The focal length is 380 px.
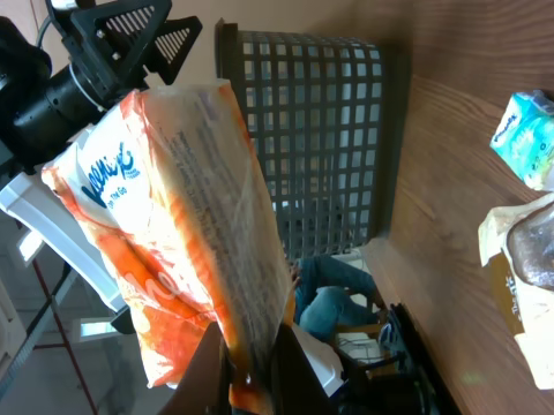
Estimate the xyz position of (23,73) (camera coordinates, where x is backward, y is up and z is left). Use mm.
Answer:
(-350, 130, 246)

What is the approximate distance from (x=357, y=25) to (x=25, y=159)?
0.65 metres

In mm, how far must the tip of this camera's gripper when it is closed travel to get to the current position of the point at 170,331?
27

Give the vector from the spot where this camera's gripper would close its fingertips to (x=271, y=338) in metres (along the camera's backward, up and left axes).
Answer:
(0.009, 0.005, -0.003)

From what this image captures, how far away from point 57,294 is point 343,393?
3844 mm

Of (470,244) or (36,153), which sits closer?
(36,153)

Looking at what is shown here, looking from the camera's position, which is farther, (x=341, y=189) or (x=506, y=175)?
(x=341, y=189)

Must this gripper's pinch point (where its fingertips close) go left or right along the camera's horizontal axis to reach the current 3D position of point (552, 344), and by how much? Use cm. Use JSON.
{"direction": "right", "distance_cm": 19.8}

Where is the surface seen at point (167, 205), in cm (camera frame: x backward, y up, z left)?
(-7.5, 0.0, 2.2)

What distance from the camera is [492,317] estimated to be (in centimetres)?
38.4

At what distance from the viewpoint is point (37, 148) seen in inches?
14.62

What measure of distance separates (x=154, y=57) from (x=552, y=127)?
1.232 feet

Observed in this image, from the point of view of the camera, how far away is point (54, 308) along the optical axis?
364.8 cm

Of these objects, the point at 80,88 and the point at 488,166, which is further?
the point at 488,166

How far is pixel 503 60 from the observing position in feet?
1.14

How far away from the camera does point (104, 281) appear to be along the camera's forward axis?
0.41m

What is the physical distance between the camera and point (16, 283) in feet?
11.21

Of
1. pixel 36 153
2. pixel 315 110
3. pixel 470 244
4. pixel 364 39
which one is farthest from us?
pixel 364 39

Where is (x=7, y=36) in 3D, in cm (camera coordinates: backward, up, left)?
(-34.6, 16.5, 25.9)

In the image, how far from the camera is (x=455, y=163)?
0.44 meters

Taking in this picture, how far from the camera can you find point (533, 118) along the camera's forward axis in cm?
28.8

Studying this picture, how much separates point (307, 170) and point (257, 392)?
1.762 feet

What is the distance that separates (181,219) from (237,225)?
1.4 cm

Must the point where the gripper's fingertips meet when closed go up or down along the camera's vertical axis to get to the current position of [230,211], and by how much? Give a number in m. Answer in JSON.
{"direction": "up", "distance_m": 0.034}

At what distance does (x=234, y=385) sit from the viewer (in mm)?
63

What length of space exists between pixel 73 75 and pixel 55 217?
14.8cm

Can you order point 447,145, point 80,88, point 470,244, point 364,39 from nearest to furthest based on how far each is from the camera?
point 80,88
point 470,244
point 447,145
point 364,39
